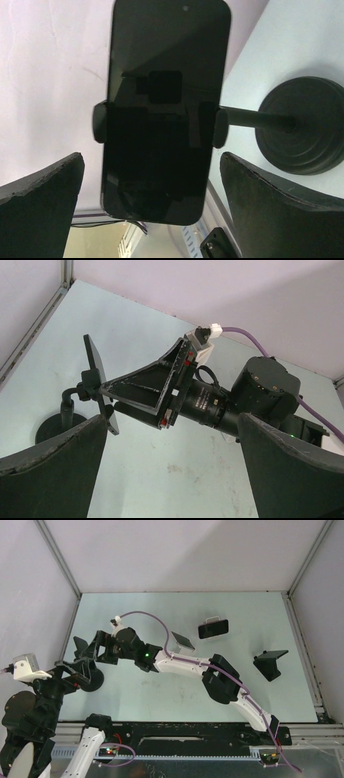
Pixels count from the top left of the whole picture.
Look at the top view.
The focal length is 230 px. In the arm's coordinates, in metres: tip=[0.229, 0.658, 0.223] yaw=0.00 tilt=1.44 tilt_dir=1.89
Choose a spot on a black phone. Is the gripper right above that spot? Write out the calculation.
Black phone: at (164, 107)
Where the gripper would land: (150, 157)
Gap right in the picture: about 0.018 m
Gap up in the picture: about 0.028 m
Picture right, in the arm's axes = (cos(yaw), sin(yaw)) = (cos(0.00), sin(0.00)) = (1.000, 0.000)
Picture up, in the arm's axes = (-sin(yaw), cos(yaw)) = (0.000, 1.000)
Move = gap right * picture right + gap up * picture up = 0.018 * (1.000, 0.000) + 0.028 * (0.000, 1.000) = (0.018, 0.028) m
Goal = tip + move = (0.229, 0.658) + (0.018, 0.028) = (0.247, 0.686) m
Length of the move = sqrt(0.018^2 + 0.028^2) = 0.033 m
Lined up (within 0.02 m)? 0.033 >= 0.02, so no
